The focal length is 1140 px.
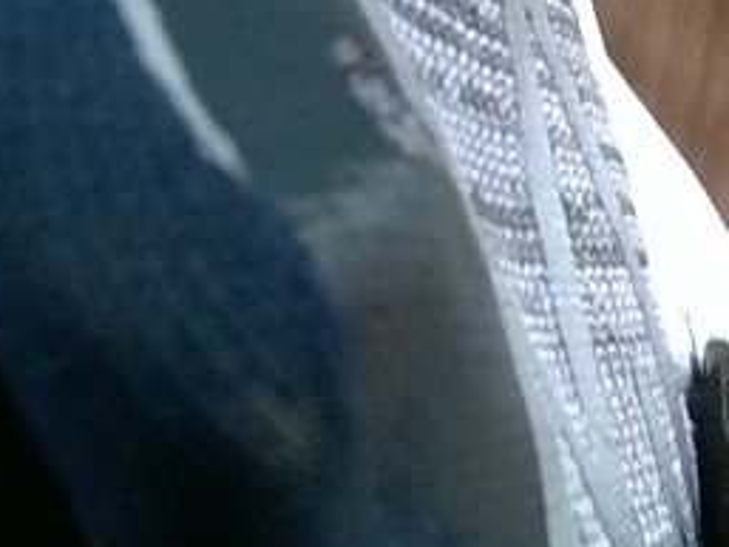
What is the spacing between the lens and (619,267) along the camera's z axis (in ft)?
0.267

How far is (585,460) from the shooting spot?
0.069m

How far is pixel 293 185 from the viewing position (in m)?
0.052

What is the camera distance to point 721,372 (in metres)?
0.087

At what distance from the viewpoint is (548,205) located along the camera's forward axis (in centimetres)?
7.4

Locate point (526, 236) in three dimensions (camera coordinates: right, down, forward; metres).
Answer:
(0.010, -0.002, 0.071)

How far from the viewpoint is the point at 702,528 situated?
0.077 meters

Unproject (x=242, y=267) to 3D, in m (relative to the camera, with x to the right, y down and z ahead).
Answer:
(-0.005, 0.000, 0.051)

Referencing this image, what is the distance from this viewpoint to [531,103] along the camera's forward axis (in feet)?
0.245

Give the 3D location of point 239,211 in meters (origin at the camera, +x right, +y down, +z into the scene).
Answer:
(-0.005, -0.003, 0.051)

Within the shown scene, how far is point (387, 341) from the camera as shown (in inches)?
2.17

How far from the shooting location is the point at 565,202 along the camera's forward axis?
2.99 inches
